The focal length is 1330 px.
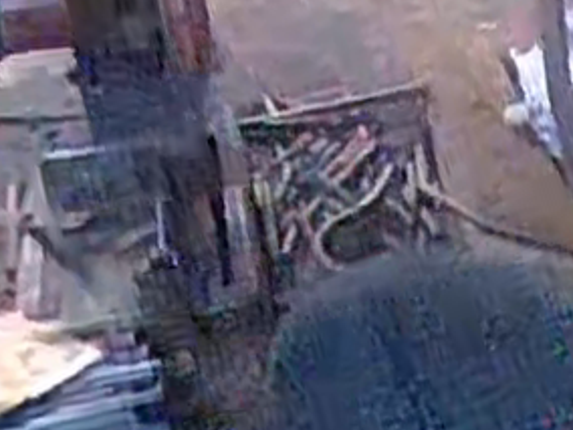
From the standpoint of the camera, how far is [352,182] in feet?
5.167

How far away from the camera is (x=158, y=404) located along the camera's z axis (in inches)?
46.26

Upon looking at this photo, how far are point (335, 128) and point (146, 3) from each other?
1.005ft

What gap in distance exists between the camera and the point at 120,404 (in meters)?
1.177

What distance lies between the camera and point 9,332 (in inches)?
51.14

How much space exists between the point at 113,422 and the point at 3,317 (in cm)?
23.8

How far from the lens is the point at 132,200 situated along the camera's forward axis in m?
1.475

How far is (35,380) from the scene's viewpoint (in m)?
1.227

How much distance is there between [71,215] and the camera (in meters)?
1.457

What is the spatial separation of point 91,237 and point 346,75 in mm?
598

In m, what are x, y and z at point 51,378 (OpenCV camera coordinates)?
(-0.217, 0.151, 1.238)

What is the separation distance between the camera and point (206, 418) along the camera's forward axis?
1128 millimetres

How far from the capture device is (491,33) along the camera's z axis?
1826mm

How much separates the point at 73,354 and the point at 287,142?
18.48 inches

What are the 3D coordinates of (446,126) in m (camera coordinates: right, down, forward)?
(0.173, -0.096, 1.429)

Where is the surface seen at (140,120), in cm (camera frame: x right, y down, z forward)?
(-17.9, -11.6, 166.1)

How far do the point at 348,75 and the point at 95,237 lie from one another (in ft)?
1.950
